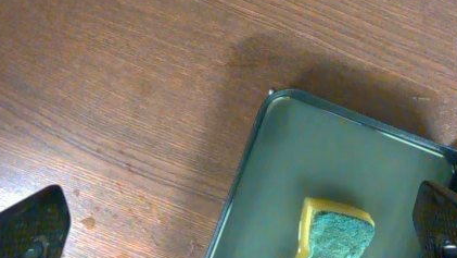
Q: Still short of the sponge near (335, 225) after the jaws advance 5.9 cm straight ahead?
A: yes
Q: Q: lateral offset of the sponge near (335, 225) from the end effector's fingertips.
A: right by 7.4 cm
